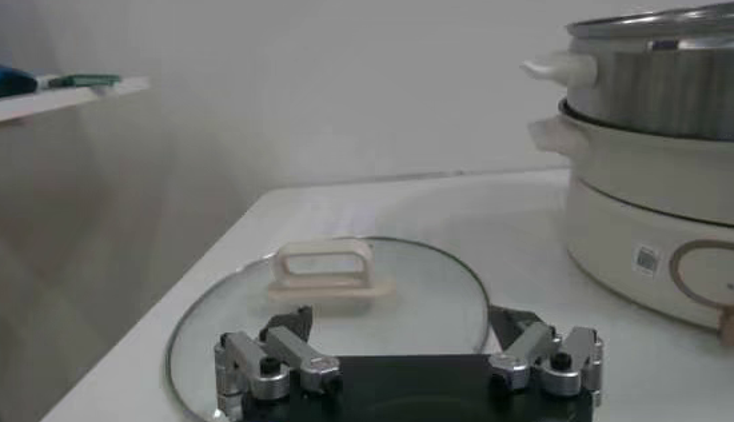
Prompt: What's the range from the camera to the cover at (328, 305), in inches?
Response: 16.4 inches or so.

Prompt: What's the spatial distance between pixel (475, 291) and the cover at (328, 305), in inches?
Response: Estimated: 5.4 inches.

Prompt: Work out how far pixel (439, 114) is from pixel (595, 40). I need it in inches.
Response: Around 14.5 inches.

